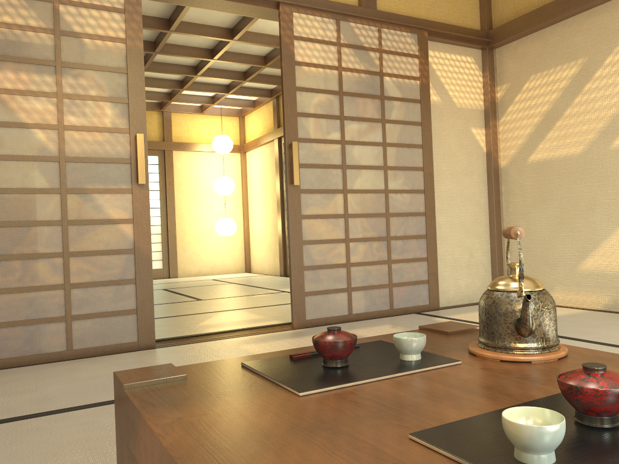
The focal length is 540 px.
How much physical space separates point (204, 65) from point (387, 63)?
360 cm

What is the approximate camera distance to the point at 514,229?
121cm

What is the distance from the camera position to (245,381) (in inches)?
43.4

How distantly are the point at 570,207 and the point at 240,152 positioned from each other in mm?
6731

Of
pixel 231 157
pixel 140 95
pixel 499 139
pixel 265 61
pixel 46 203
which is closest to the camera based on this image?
pixel 46 203

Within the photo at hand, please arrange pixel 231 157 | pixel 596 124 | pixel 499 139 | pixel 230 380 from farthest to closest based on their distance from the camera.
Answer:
pixel 231 157 > pixel 499 139 > pixel 596 124 > pixel 230 380

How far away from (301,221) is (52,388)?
6.26ft

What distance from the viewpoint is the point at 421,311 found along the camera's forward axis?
4.22 metres

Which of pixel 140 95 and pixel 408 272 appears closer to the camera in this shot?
pixel 140 95

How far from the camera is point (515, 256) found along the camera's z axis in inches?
183

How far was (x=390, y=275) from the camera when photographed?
4.10m

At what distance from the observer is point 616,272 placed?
12.7ft

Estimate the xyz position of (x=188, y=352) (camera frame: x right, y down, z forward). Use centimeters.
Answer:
(-69, 68, 304)

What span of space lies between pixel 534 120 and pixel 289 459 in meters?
4.35

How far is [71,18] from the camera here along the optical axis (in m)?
3.08

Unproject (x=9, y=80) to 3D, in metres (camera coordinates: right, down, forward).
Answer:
(-1.63, -0.83, 2.93)

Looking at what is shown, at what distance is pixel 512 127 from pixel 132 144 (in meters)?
3.17

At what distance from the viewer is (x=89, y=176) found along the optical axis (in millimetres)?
3104

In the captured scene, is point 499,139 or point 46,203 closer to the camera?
point 46,203

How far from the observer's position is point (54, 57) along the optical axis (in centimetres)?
303

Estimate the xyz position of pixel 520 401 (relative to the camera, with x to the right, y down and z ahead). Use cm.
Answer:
(36, 29, 90)

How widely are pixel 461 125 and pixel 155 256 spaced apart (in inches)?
244

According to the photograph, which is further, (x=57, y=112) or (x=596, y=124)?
(x=596, y=124)
